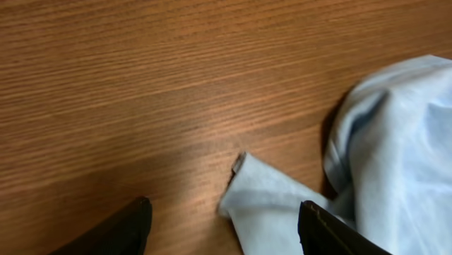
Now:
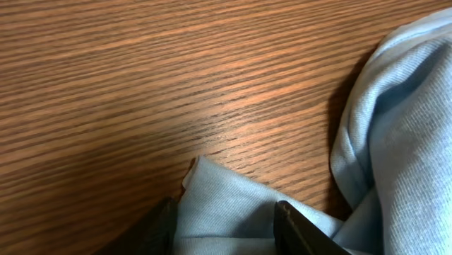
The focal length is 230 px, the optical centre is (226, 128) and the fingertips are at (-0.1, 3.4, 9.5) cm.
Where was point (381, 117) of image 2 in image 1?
[353, 134]
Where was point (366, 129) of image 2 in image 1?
[345, 142]
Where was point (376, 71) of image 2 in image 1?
[349, 105]
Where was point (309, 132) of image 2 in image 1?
[309, 143]
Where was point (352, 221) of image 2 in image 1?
[338, 201]
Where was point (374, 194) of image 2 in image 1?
[352, 187]
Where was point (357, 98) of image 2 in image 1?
[339, 122]
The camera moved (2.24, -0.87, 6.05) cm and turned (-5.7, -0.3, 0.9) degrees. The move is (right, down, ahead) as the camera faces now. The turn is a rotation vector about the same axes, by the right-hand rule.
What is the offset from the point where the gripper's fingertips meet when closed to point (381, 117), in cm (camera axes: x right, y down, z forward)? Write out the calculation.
In image 1: (353, 134)
Lens distortion: small
Corrected for the turn = (353, 134) rotated by (5.7, 0.3, -0.9) degrees = (355, 109)
Parallax in x = 355 - 381 = -26 px
Pixels from centre = 355 - 226 = 129 px
Depth = (focal length * move right - pixels from centre * move ahead) / parallax = (230 * 2.24 - 129 * 6.05) / (-26) = (515.2 - 780.45) / (-26) = -265.25 / (-26) = 10.2 cm
Right of the camera = (x - centre x) * depth / focal length = (381 - 226) * 10.2 / 230 = 6.9 cm
Down from the camera = (y - centre y) * depth / focal length = (117 - 128) * 10.2 / 230 = -0.5 cm
Offset = (right, down, depth) - fingertips = (6.9, -0.5, 10.2) - (-0.1, 3.4, 9.5) = (7.0, -3.9, 0.7) cm
Is that point where the fingertips would close? no
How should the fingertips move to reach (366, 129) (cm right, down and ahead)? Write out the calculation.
In image 1: (345, 142)
Lens distortion: small
Corrected for the turn = (345, 142) rotated by (5.7, 0.3, -0.9) degrees = (346, 117)
Parallax in x = 346 - 366 = -20 px
Pixels from centre = 346 - 226 = 120 px
Depth = (focal length * move right - pixels from centre * move ahead) / parallax = (230 * 2.24 - 120 * 6.05) / (-20) = (515.2 - 726) / (-20) = -210.8 / (-20) = 10.5 cm
Right of the camera = (x - centre x) * depth / focal length = (366 - 226) * 10.5 / 230 = 6.4 cm
Down from the camera = (y - centre y) * depth / focal length = (129 - 128) * 10.5 / 230 = 0.0 cm
Offset = (right, down, depth) - fingertips = (6.4, 0.0, 10.5) - (-0.1, 3.4, 9.5) = (6.5, -3.4, 1.0) cm
Is that point where the fingertips would close? no
